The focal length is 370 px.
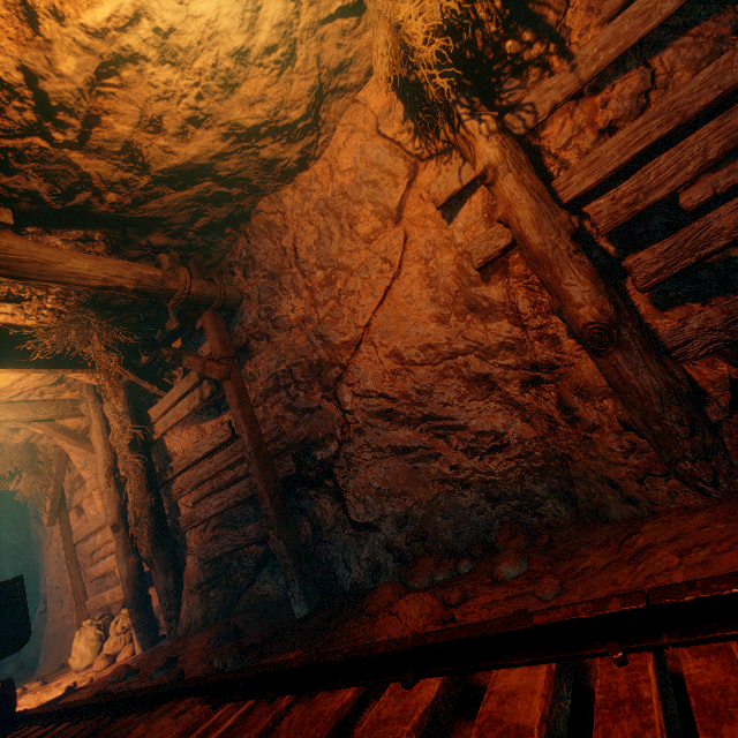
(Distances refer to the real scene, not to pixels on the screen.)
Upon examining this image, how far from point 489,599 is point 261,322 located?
4079 millimetres

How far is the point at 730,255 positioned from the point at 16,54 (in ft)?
16.3

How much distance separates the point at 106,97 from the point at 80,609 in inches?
345

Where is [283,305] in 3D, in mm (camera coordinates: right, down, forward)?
(-1109, -827, 4766)

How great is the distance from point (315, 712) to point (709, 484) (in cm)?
229

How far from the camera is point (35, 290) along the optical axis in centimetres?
438

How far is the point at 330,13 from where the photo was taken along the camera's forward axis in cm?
308

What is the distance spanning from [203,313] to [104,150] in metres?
1.94

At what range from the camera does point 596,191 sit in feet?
9.21

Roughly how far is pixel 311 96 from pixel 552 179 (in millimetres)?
2430

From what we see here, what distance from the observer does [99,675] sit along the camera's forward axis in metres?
5.42

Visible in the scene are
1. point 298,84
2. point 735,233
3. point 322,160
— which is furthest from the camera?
point 322,160

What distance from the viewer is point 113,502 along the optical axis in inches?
243

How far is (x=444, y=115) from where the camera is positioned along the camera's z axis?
2.88 m

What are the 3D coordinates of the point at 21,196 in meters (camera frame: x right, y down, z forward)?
(-3.06, -1.52, 3.24)

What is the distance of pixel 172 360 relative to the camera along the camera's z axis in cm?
488

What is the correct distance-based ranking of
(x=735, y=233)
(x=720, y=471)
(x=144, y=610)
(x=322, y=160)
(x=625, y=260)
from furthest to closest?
(x=144, y=610), (x=322, y=160), (x=625, y=260), (x=735, y=233), (x=720, y=471)

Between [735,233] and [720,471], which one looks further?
[735,233]

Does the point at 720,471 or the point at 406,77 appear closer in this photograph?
the point at 720,471

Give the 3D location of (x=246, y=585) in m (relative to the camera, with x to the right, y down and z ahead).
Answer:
(-1.71, 3.02, 5.15)

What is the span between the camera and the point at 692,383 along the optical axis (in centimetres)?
219

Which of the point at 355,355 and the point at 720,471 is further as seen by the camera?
the point at 355,355

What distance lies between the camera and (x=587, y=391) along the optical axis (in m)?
2.65
